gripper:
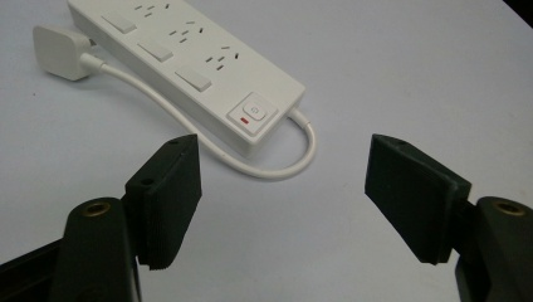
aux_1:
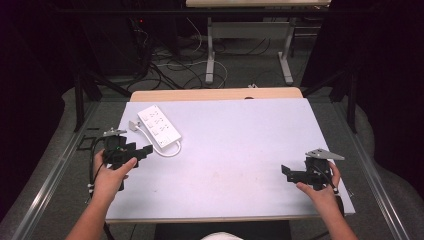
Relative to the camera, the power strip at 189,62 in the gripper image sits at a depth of 23.6 cm.
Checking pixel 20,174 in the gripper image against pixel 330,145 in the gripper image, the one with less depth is pixel 20,174 in the gripper image.
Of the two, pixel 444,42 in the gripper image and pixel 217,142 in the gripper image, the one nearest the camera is pixel 217,142 in the gripper image.
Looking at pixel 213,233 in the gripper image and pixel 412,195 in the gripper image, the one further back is pixel 213,233 in the gripper image.
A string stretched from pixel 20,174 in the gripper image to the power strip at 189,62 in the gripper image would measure 14.6 cm.
